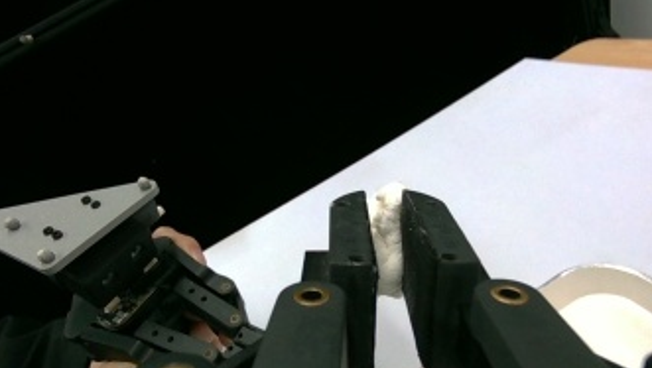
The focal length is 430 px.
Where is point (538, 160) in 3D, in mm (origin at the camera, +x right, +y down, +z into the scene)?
(191, -21, 375)

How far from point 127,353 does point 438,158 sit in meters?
0.35

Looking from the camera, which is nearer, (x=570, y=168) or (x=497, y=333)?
(x=497, y=333)

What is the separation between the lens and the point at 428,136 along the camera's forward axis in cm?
52.6

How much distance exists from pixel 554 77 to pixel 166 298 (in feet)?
1.58

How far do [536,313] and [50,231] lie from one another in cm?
22.1

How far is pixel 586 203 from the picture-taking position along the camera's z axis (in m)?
0.30

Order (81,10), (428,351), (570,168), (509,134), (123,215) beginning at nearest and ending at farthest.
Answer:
(428,351)
(123,215)
(570,168)
(509,134)
(81,10)

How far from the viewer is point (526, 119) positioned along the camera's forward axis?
17.61 inches

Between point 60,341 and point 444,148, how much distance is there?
0.40 meters

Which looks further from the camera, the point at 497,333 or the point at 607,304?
the point at 607,304

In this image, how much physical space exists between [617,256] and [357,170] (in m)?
0.33

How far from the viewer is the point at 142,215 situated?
0.24m

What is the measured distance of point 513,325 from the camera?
0.06 metres

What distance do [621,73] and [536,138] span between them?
0.419 feet

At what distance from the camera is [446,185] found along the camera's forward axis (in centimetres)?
41.4

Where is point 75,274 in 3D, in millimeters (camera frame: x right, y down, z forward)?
(-127, 46, 221)

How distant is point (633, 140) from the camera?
0.34 m

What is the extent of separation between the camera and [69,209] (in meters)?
0.22

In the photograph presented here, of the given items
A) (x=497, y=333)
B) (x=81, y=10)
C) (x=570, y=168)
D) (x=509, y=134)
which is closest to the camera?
(x=497, y=333)

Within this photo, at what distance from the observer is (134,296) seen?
9.69 inches

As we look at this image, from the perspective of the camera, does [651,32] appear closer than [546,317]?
No

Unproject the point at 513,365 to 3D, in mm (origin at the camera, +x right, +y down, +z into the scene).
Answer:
(24, 23, 53)
